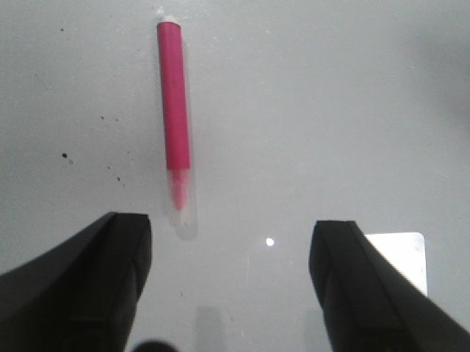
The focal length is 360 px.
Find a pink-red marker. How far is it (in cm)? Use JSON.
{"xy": [170, 42], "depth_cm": 23.7}
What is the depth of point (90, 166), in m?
0.25
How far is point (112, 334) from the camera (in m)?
0.07
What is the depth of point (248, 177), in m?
0.25
